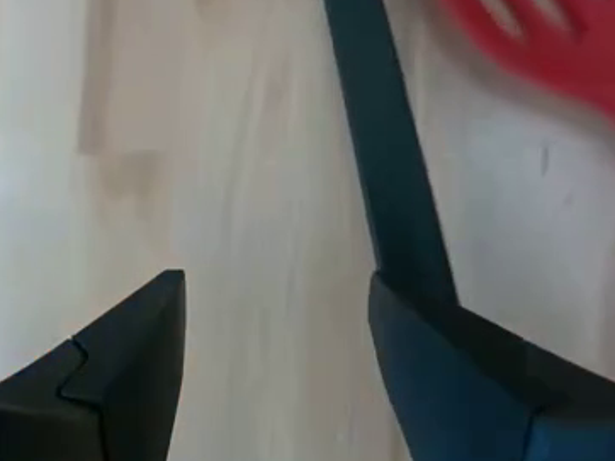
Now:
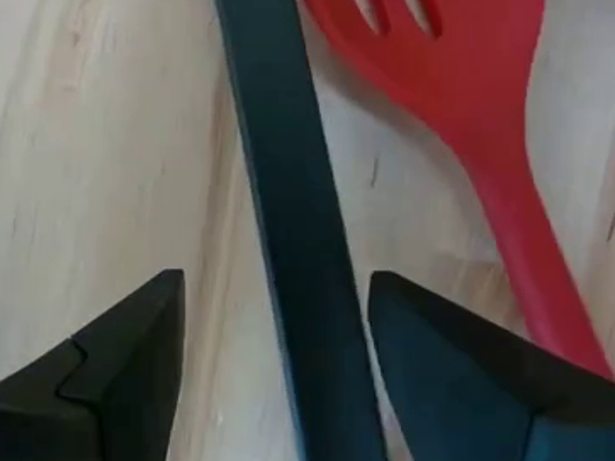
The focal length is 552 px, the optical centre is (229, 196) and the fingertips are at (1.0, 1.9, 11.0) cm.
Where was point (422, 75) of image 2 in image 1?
[578, 72]
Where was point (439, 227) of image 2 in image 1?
out of view
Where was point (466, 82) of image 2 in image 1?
out of view
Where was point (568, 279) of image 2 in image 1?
out of view
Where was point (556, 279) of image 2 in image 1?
out of view
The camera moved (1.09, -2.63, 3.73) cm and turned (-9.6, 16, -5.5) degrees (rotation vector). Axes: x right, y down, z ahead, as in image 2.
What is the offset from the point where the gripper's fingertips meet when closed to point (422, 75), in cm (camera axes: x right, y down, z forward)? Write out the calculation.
Match in image 1: (578, 72)
Lens distortion: small
Corrected for the turn = (578, 72) rotated by (9.6, -16, 5.5) degrees = (414, 17)
Shift in y = 17 - 75 = -58 px
Pixels from centre = 17 - 196 = -179 px
Depth = (focal length * move down - pixels from centre * move ahead) / shift = (552 * (-2.63) - (-179) * 3.73) / (-58) = (-1451.76 - (-667.67)) / (-58) = -784.09 / (-58) = 13.5 cm
Right of the camera = (x - centre x) * depth / focal length = (422 - 229) * 13.5 / 552 = 4.7 cm
Down from the camera = (y - centre y) * depth / focal length = (75 - 196) * 13.5 / 552 = -3.0 cm
From the fingertips = (right, down, depth) - fingertips = (4.7, -3.0, 13.5) - (1.0, 1.9, 11.0) = (3.7, -4.9, 2.5) cm
Would the fingertips close on that exact spot? no
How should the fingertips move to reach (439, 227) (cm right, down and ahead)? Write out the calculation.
Match in image 1: out of view, so can't triangulate
Depth by eye ≈ 14.3 cm
Right of the camera = (x - centre x) * depth / focal length = (439 - 229) * 14.3 / 552 = 5.4 cm
Down from the camera = (y - centre y) * depth / focal length = (227 - 196) * 14.3 / 552 = 0.8 cm
From the fingertips = (right, down, depth) - fingertips = (5.4, 0.8, 14.3) - (1.0, 1.9, 11.0) = (4.4, -1.1, 3.3) cm
Would the fingertips close on that exact spot? no
